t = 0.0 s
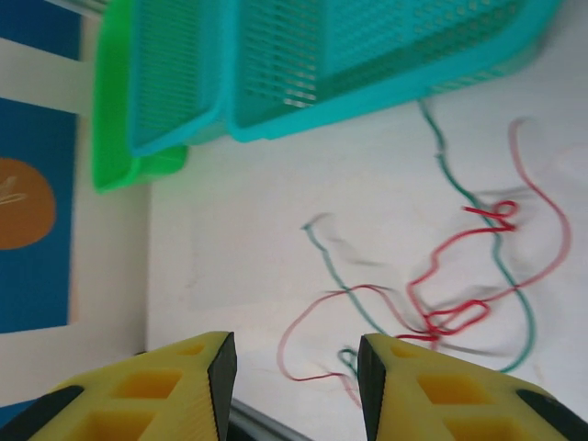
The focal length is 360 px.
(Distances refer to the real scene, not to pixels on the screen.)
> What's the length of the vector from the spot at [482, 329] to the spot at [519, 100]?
About 16.5 centimeters, straight-line.
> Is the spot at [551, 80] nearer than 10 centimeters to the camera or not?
no
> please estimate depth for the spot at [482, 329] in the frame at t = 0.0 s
Depth: 26.0 centimeters.
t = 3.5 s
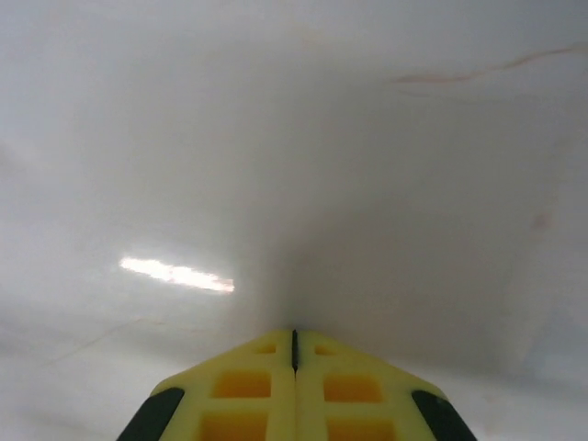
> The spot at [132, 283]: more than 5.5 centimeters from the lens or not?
yes
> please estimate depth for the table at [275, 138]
Around 8.2 centimeters.
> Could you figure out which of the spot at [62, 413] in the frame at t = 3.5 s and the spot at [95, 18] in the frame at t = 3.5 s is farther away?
The spot at [62, 413] in the frame at t = 3.5 s is farther.
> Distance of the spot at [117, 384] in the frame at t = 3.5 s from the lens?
That's 10.5 centimeters.
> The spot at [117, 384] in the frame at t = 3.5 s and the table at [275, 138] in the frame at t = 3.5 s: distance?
8.5 centimeters or so.
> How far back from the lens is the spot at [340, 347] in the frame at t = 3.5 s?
That's 8.0 centimeters.
